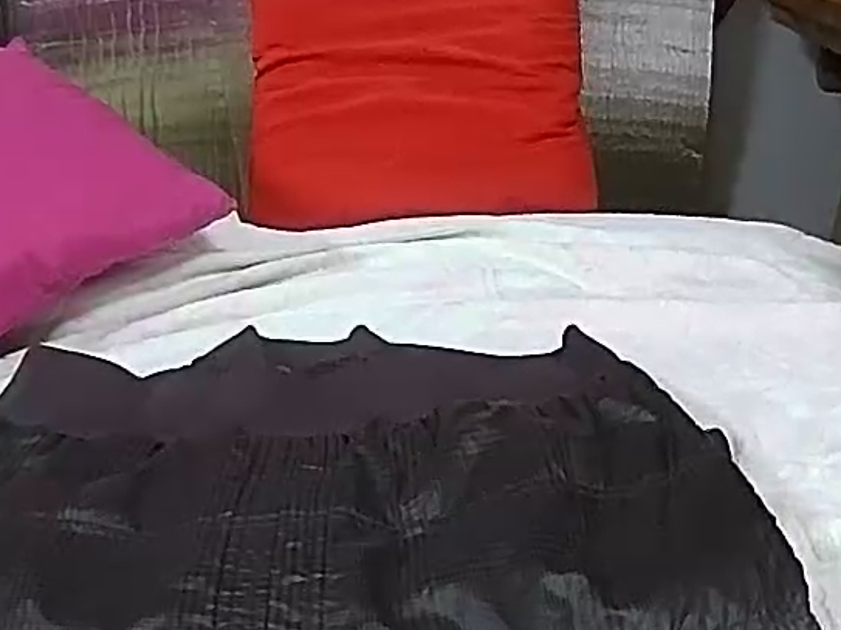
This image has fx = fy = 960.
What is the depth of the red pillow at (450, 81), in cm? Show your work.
Real size ≈ 38.9 cm
Opposite edges: (253, 94), (579, 73)
Size in the image = √((579 - 253)² + (94 - 73)²) = 327 px
Distance from the camera = focal length · real size / size in the image = 960 · 38.9 / 327 = 114.2 cm
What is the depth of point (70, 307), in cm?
80.1
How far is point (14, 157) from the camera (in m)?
0.764
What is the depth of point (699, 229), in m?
0.951
